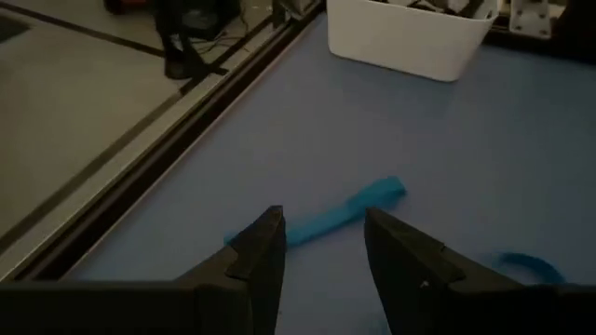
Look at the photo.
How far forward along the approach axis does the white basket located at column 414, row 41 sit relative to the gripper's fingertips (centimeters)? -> About 29.0 cm, forward only.
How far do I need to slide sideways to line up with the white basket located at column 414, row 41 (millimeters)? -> I'd say 124 mm right.
